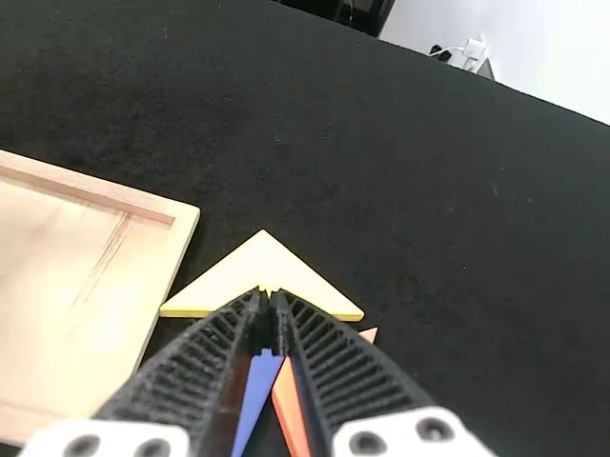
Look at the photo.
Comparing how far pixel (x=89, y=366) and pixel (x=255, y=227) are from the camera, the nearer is pixel (x=89, y=366).
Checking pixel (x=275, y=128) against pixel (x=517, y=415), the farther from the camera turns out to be pixel (x=275, y=128).
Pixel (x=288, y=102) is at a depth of twenty-nine centimetres.
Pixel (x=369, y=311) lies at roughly twenty-two centimetres from the camera.
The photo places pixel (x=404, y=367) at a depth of twenty-one centimetres.
